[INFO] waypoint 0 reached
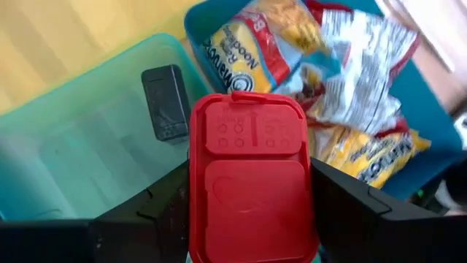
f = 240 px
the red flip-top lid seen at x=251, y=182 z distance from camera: 9 centimetres
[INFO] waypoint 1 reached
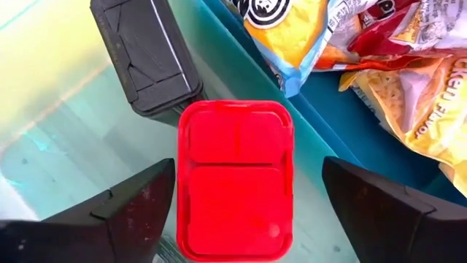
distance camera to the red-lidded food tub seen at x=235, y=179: 10 centimetres
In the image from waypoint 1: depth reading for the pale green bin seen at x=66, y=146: 18 centimetres
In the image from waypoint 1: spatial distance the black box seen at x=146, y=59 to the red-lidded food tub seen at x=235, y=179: 6 centimetres
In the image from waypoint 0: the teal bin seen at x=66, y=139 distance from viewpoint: 25 centimetres
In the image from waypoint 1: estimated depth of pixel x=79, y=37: 19 centimetres
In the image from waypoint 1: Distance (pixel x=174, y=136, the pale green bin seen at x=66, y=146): 8 centimetres
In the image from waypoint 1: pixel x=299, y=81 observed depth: 10 centimetres
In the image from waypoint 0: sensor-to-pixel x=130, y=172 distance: 25 centimetres
